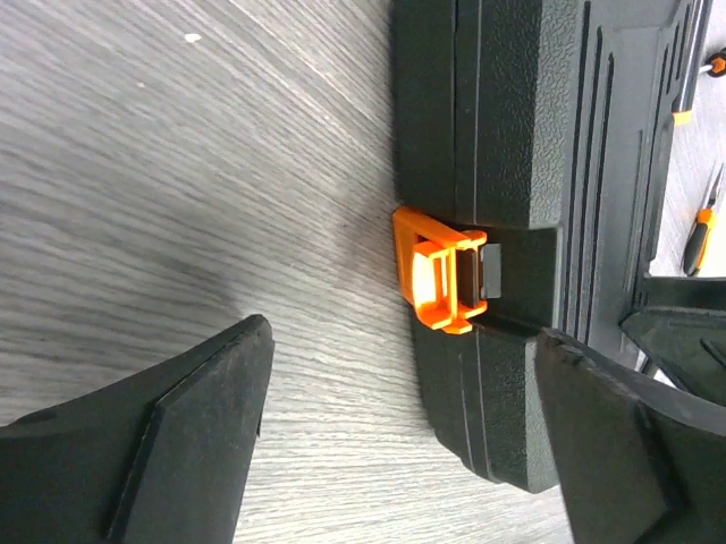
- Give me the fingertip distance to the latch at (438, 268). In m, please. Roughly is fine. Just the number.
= 0.03
